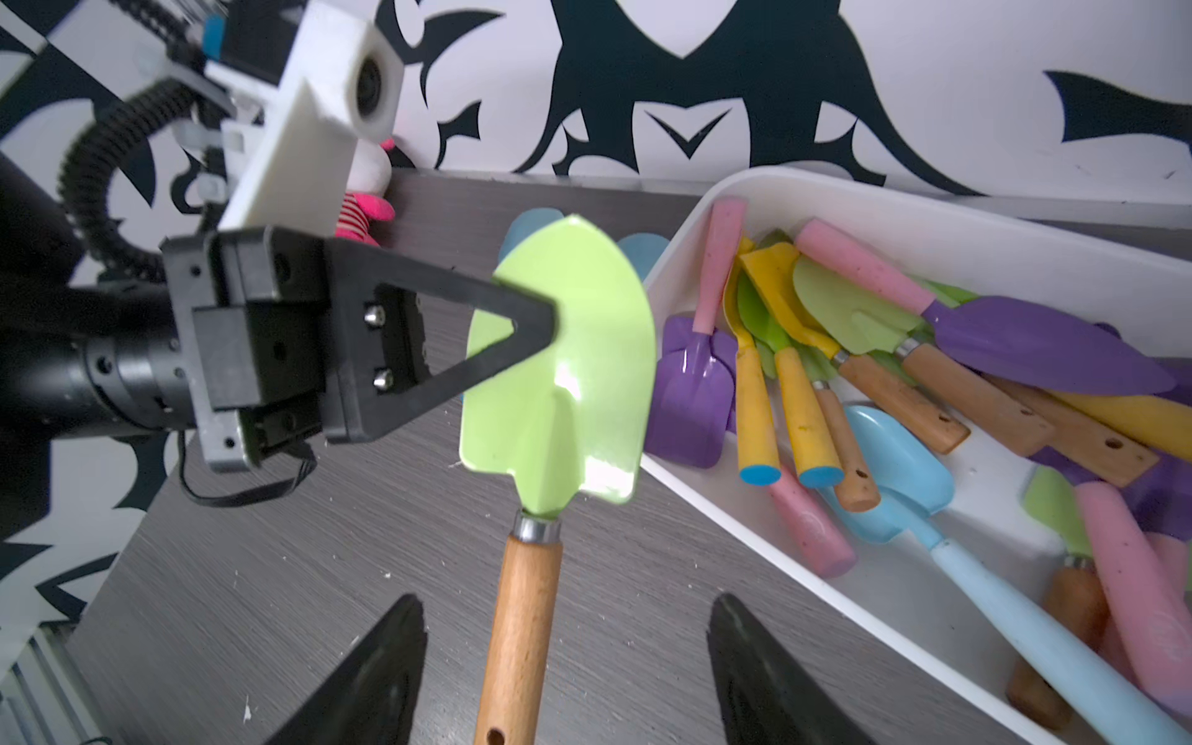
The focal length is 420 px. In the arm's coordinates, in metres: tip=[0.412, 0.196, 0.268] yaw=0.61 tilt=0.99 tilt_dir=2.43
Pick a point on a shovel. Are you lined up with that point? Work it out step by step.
Shovel: at (562, 374)
Where the gripper would land if lowered vertically: (694, 610)
Error right in the image ≈ -0.016 m
Error up in the image ≈ 0.073 m
Image right, in the arm's axes = (cos(yaw), sin(yaw)) = (cos(0.61), sin(0.61)) = (0.820, 0.573)
Image up, in the arm's axes = (-sin(yaw), cos(yaw)) = (-0.573, 0.820)
Move = error right × image right + error up × image up = -0.016 × (0.820, 0.573) + 0.073 × (-0.573, 0.820) = (-0.055, 0.051) m
Goal = tip + move = (0.412, 0.196) + (-0.055, 0.051) = (0.357, 0.247) m
Length of the move = √((-0.055)² + 0.051²) = 0.075 m
Lined up (within 0.02 m)? 0.075 ≥ 0.02, so no
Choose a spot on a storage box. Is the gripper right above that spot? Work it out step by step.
Storage box: at (935, 232)
Where the gripper would land if lowered vertically: (694, 610)
Error right in the image ≈ 0.199 m
Error up in the image ≈ 0.221 m
Image right, in the arm's axes = (cos(yaw), sin(yaw)) = (cos(0.61), sin(0.61)) = (0.820, 0.573)
Image up, in the arm's axes = (-sin(yaw), cos(yaw)) = (-0.573, 0.820)
Move = error right × image right + error up × image up = 0.199 × (0.820, 0.573) + 0.221 × (-0.573, 0.820) = (0.037, 0.295) m
Goal = tip + move = (0.412, 0.196) + (0.037, 0.295) = (0.449, 0.491) m
Length of the move = √(0.037² + 0.295²) = 0.297 m
Lined up (within 0.02 m)? 0.297 ≥ 0.02, so no
